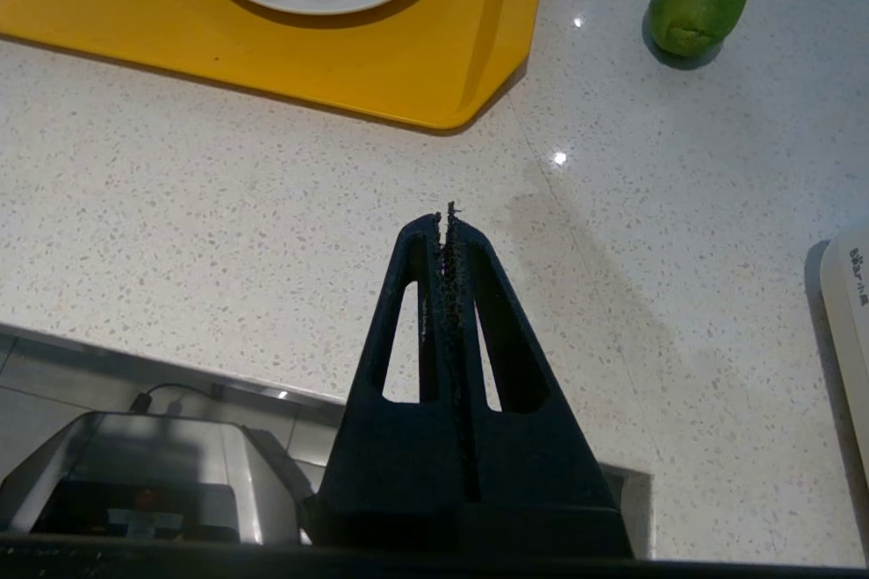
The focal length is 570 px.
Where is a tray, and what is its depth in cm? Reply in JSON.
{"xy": [408, 62], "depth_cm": 41.0}
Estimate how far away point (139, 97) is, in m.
0.393
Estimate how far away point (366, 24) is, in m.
0.424
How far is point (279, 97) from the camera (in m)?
0.395
